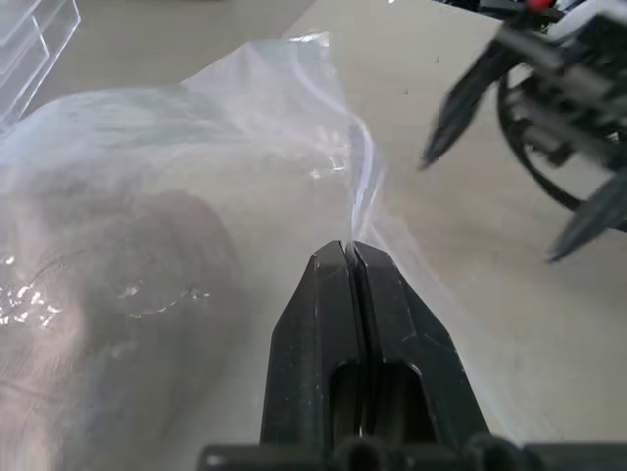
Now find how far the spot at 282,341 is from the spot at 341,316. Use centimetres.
Around 1.1 centimetres, point to point.
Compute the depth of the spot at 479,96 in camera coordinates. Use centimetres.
Estimated at 18.0 centimetres.
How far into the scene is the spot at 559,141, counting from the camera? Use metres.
0.188 metres.
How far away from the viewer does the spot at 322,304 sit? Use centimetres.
6.7 centimetres from the camera.
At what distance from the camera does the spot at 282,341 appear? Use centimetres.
About 6.3 centimetres.
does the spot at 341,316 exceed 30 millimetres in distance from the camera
yes
